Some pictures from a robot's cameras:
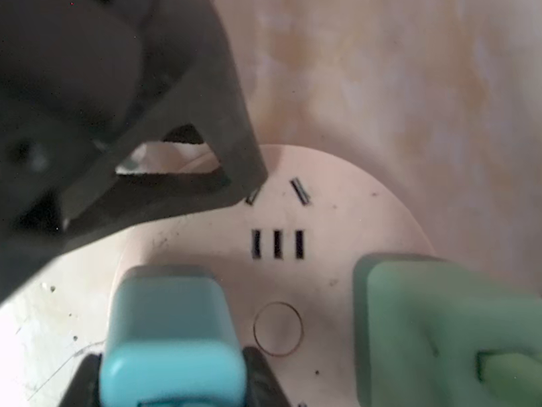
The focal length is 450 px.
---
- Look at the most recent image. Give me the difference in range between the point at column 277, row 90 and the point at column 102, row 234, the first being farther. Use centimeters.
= 6.5
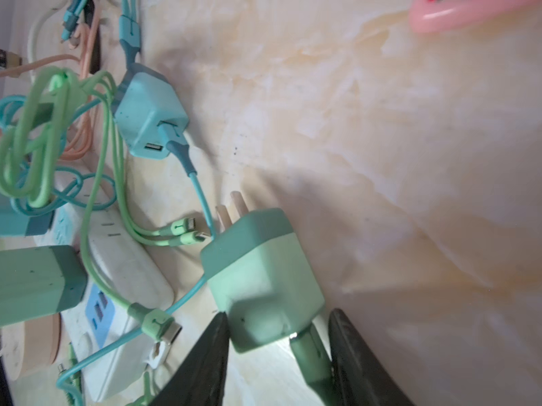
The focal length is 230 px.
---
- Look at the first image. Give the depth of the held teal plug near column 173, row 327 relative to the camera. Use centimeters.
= 8.6
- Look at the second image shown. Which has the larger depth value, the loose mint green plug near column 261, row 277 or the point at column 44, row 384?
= point at column 44, row 384
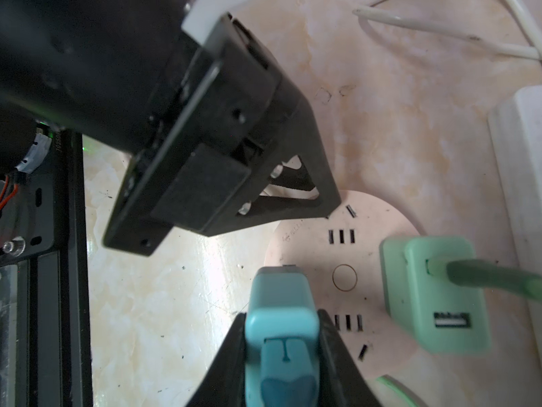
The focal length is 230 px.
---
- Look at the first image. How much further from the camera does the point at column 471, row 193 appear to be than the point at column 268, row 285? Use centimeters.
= 4.2
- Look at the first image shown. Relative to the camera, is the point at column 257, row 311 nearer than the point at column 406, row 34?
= Yes
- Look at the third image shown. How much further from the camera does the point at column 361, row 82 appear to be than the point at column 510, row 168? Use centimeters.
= 4.1
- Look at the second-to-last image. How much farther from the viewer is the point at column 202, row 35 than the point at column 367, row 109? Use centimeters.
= 5.6
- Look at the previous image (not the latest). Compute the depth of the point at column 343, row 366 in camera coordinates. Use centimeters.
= 8.2
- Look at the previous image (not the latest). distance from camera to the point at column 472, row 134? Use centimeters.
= 7.4
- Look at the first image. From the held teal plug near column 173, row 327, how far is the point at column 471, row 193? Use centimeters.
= 13.1
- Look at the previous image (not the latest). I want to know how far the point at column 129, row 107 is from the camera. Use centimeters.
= 14.6
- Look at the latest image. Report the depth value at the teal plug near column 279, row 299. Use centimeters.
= 8.5
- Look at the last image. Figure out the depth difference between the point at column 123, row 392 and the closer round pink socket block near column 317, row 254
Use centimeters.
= 4.0
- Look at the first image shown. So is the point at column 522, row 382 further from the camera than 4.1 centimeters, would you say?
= Yes
